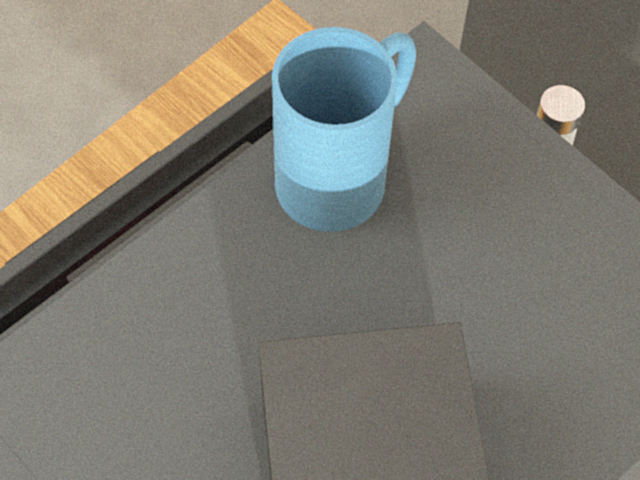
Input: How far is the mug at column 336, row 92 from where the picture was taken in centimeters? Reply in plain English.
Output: It's roughly 73.3 cm from the lens.
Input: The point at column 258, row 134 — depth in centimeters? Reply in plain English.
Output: It's 101.7 cm away.
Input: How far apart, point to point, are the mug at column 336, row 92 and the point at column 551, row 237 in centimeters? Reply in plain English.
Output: Approximately 15.1 cm.
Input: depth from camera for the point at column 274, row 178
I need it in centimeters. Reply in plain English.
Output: Around 76.5 cm.
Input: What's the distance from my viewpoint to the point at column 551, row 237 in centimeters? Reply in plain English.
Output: I'd say 75.0 cm.
